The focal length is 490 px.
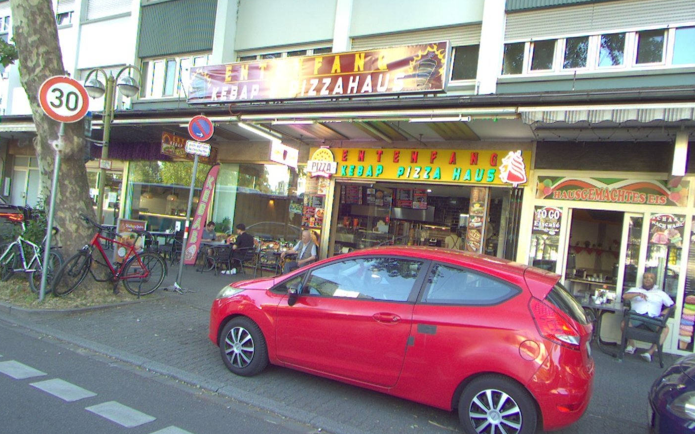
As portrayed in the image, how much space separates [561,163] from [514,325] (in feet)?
20.0

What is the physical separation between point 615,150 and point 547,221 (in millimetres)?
1613

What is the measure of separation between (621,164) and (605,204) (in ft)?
2.30

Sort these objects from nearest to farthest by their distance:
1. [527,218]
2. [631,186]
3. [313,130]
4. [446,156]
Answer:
[631,186], [527,218], [446,156], [313,130]

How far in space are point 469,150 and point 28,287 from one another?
7955 mm

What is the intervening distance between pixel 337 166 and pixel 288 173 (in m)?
3.89

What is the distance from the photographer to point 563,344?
144 inches

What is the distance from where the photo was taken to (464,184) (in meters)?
9.82

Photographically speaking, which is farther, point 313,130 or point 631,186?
point 313,130

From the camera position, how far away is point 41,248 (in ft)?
23.3

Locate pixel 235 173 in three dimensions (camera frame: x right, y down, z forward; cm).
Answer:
(-309, -113, 1337)

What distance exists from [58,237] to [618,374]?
26.6 feet

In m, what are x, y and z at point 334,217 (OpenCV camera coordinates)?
(-0.32, 0.02, 11.50)

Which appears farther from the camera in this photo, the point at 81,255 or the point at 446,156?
the point at 446,156

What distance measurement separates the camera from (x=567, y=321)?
370 centimetres

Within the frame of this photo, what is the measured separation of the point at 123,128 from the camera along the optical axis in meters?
13.1

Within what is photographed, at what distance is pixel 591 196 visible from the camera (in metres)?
8.70

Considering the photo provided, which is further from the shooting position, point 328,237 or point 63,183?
point 328,237

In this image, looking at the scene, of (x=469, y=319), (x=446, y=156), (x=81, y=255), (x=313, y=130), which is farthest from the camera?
(x=313, y=130)

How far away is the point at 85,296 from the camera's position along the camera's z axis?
708 centimetres

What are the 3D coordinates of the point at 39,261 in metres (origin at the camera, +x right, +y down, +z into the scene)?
(-4.46, 0.62, 6.97)

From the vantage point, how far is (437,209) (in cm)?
1615

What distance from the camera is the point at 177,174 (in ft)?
62.9
